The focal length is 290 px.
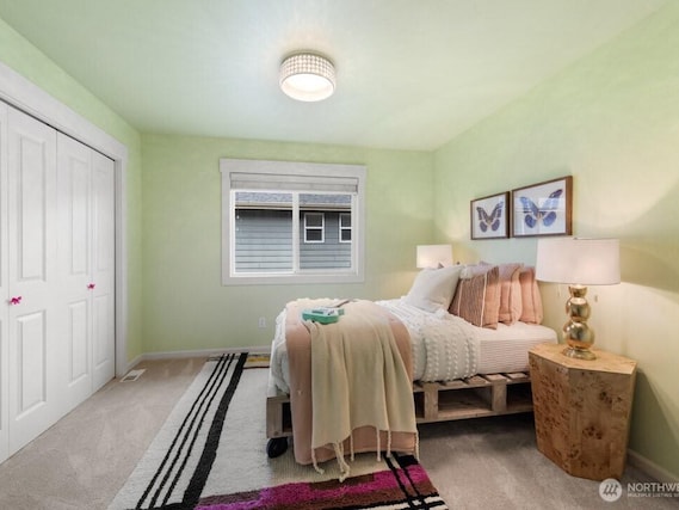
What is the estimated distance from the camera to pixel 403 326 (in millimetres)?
1831

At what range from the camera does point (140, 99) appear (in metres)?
2.45

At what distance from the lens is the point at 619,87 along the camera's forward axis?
1741 millimetres

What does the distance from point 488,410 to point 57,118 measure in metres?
3.50

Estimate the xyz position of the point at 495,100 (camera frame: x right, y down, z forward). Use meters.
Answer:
(1.35, -1.33, 2.53)

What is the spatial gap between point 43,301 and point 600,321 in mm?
3624

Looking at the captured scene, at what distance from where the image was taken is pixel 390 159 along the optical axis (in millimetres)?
3753

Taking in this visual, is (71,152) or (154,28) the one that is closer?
(154,28)

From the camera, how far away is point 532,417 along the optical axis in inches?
84.2

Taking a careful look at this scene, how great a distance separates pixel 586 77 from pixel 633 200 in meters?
0.88

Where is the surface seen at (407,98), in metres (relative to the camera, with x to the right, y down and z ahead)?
(0.57, -1.32, 2.47)

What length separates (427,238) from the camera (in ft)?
12.7

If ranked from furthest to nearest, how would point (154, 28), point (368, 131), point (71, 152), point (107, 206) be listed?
1. point (368, 131)
2. point (107, 206)
3. point (71, 152)
4. point (154, 28)

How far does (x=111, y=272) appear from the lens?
273 cm

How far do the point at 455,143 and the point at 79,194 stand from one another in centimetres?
366

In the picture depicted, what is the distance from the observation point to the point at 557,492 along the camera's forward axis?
148 cm

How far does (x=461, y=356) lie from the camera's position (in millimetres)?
1841

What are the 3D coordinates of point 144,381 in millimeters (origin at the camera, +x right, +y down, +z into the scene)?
(-1801, 1171, 2650)

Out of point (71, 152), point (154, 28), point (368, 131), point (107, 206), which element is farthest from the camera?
point (368, 131)

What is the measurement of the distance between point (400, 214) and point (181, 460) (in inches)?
127

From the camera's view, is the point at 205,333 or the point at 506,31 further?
the point at 205,333

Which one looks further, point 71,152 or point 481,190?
point 481,190

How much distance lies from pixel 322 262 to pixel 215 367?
1707 millimetres
